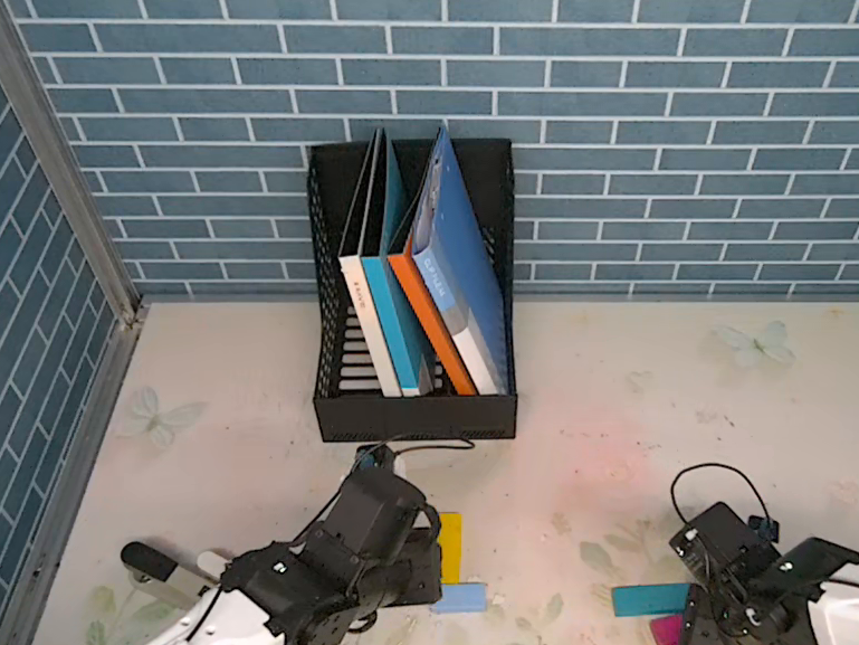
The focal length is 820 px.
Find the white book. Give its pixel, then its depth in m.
(356, 274), 0.860 m
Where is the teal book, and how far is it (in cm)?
(394, 303), 89.8 cm
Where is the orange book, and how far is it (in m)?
(409, 274), 0.878 m
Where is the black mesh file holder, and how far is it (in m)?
(346, 395), 1.097 m
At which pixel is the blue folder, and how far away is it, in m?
(458, 264), 1.045 m
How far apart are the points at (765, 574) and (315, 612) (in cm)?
34.7
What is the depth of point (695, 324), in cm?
121.5
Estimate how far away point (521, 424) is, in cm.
108.6
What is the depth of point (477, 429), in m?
1.065
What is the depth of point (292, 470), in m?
1.067
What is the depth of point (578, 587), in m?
0.953
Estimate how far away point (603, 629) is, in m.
0.917
